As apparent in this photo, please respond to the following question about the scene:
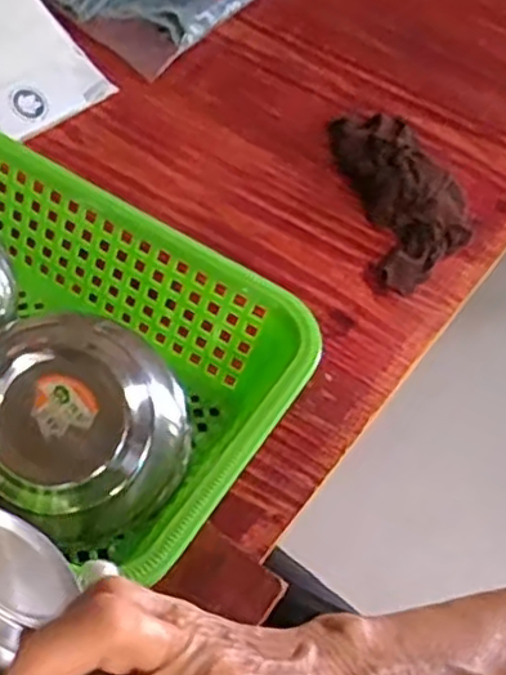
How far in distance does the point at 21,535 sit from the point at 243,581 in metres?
0.191

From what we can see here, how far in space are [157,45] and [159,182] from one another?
0.160m

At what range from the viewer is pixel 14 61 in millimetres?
658

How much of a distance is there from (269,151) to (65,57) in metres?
0.179

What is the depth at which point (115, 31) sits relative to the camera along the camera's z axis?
73.1cm

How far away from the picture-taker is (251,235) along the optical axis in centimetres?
62.7

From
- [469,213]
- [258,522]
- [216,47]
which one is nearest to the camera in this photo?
[258,522]

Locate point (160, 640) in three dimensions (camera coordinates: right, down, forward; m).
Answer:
(-0.026, 0.086, 0.226)

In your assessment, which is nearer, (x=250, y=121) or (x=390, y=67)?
(x=250, y=121)

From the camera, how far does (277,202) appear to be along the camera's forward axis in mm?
653

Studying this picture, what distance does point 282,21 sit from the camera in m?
0.811

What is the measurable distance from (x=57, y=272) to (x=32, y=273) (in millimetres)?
21

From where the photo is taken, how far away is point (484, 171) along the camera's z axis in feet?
2.422

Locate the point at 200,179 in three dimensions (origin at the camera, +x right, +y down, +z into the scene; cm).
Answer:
(-4.2, -11.7, 65.3)

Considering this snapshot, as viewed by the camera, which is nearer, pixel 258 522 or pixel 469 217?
pixel 258 522

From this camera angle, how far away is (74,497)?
0.388 meters

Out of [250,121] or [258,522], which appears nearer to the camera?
[258,522]

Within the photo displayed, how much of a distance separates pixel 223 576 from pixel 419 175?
0.359 m

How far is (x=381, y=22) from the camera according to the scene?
838mm

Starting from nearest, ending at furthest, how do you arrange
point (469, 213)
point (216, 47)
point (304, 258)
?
point (304, 258), point (469, 213), point (216, 47)

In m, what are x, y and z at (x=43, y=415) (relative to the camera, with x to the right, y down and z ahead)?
(-0.100, 0.037, 0.386)

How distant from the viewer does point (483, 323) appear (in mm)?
1571

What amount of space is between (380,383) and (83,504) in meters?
0.245
